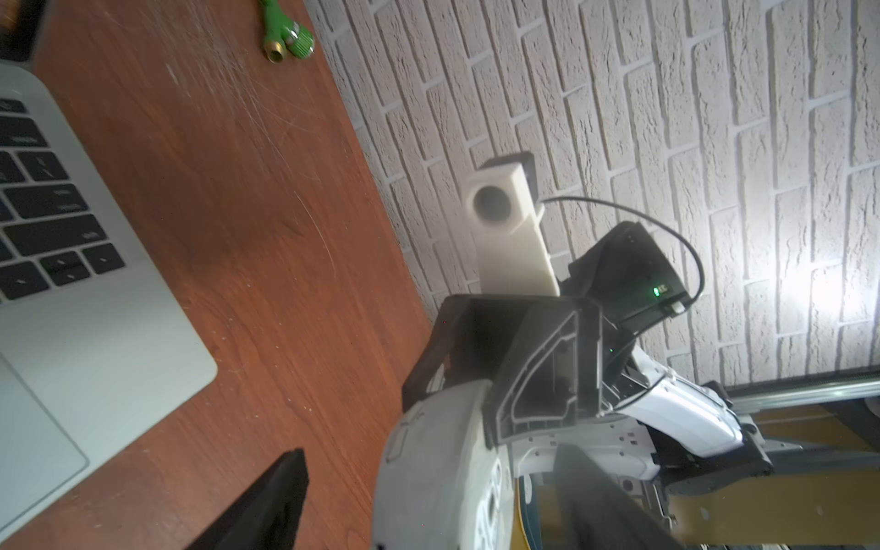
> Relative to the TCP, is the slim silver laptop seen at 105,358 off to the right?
no
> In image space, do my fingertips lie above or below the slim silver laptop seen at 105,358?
below
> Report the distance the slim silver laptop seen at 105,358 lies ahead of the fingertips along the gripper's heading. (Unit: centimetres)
8.8
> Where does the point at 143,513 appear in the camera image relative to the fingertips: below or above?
below
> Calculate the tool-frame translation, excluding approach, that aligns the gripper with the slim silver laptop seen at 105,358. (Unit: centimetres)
left 20.2; down 3.6
